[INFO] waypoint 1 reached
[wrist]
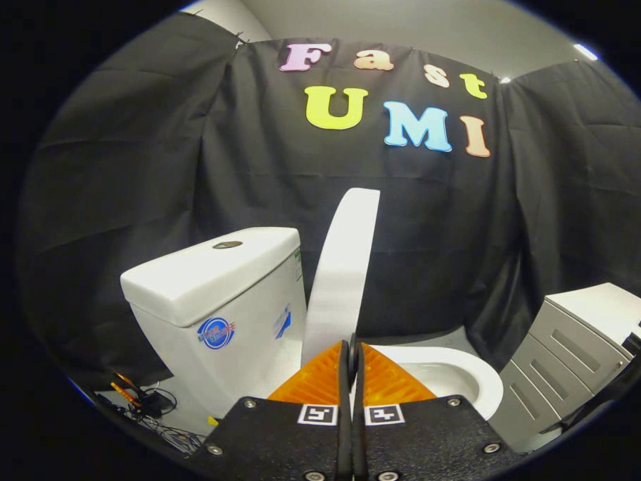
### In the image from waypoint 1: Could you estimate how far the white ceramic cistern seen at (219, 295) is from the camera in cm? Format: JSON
{"estimate_cm": 21.4}

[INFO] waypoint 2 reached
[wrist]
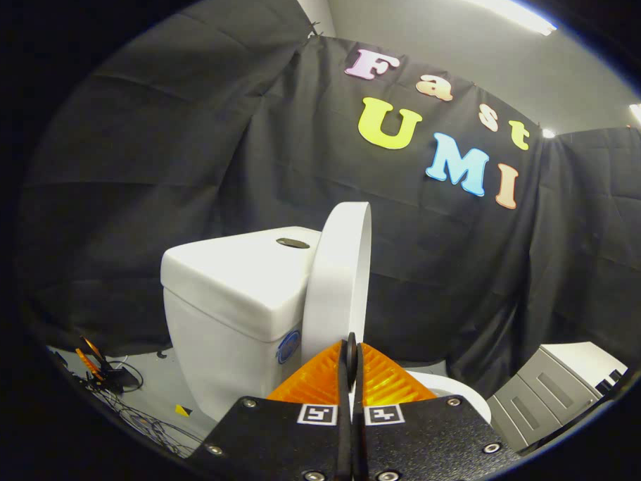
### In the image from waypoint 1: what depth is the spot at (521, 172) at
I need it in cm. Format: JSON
{"estimate_cm": 86.8}

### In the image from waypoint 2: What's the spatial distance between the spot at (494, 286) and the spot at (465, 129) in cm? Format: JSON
{"estimate_cm": 109.4}

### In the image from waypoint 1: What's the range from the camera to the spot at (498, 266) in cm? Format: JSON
{"estimate_cm": 100.1}

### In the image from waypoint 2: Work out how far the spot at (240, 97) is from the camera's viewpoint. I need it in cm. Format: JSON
{"estimate_cm": 84.8}

